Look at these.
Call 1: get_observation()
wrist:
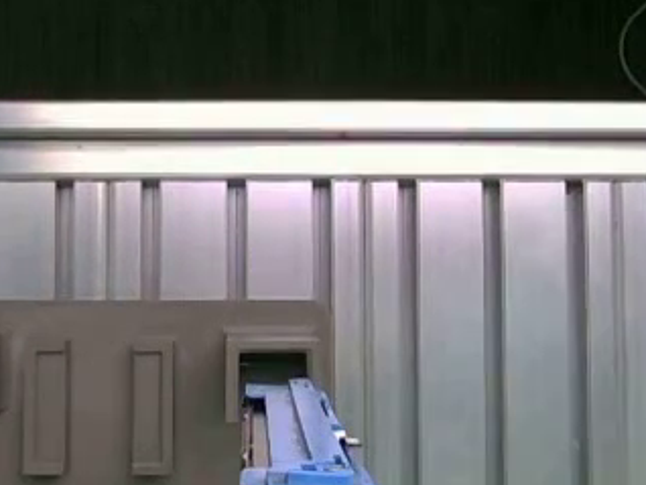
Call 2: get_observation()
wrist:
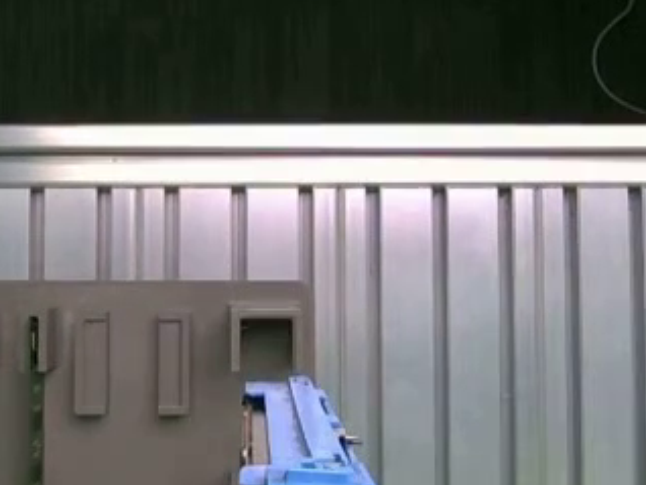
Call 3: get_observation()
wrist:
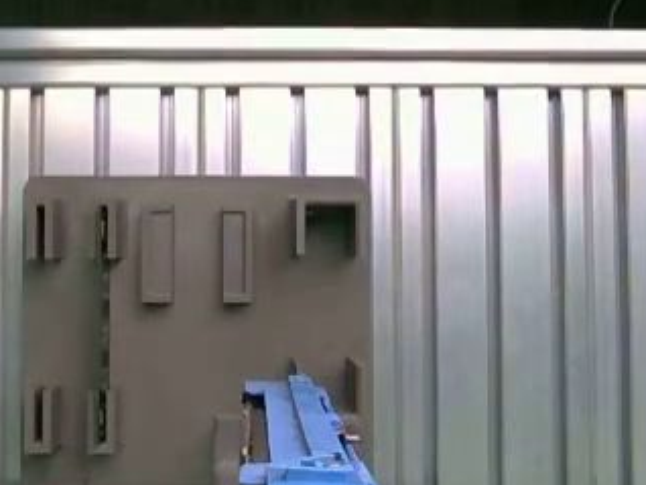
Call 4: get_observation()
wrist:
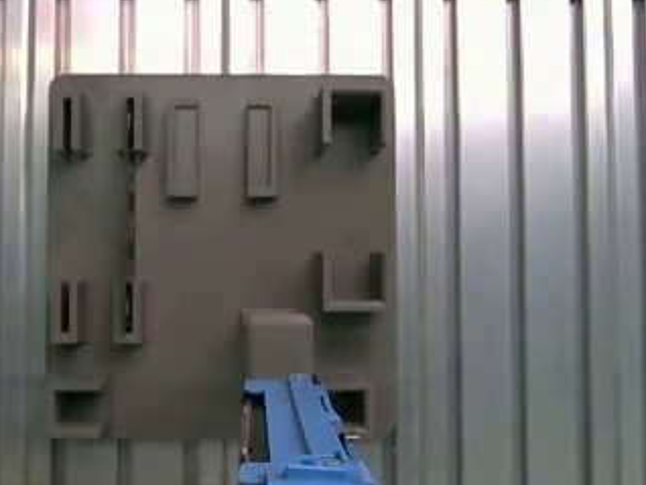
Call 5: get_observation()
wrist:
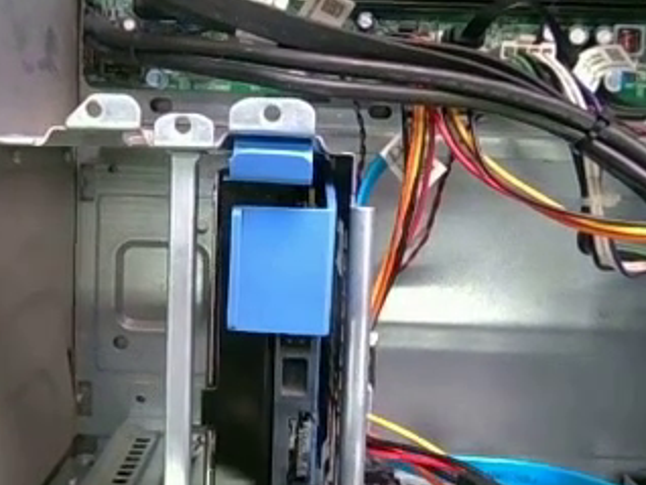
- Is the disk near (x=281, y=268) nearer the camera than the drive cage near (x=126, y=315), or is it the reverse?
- the disk
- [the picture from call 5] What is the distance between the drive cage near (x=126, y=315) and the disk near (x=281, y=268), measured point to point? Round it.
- 17 centimetres
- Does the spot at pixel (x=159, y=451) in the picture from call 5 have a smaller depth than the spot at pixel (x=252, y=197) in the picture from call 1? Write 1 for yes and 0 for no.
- 1
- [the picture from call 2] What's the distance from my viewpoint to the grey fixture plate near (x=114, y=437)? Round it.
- 45 centimetres
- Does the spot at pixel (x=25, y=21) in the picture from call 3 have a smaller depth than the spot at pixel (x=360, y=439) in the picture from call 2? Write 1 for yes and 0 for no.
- 0
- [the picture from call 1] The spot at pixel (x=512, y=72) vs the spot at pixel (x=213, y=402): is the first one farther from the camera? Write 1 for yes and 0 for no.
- 1
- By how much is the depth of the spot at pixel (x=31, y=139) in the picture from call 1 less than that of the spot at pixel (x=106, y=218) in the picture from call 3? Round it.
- 9 centimetres
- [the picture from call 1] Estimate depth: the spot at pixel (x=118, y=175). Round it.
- 36 centimetres
